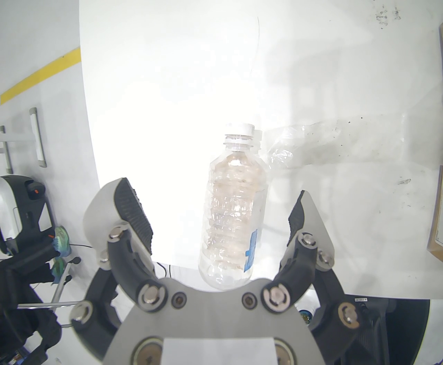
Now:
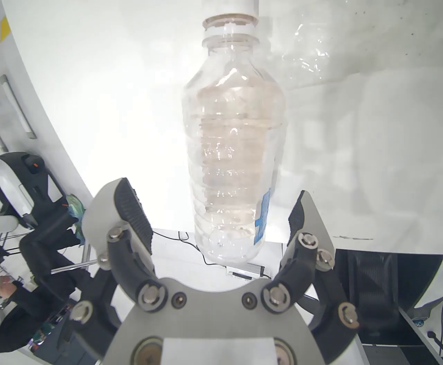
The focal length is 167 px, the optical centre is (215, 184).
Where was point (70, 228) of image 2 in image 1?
[48, 263]
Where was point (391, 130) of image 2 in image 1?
[335, 199]
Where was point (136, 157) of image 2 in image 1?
[158, 199]
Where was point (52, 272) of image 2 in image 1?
[18, 307]
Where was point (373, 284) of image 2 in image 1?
[363, 351]
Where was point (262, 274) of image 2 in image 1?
hidden
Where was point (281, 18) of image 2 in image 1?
[266, 132]
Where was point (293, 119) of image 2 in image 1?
[272, 187]
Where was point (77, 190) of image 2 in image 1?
[68, 223]
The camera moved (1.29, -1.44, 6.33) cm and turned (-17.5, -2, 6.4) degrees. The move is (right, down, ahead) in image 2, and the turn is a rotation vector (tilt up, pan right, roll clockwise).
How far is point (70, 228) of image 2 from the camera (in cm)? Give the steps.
In image 1: (48, 263)
Lens distortion: too large to triangulate
Depth by eye ≈ 151.9 cm
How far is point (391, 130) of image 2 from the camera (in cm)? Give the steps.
In image 1: (335, 199)
Lens distortion: too large to triangulate
Depth by eye ≈ 11.0 cm
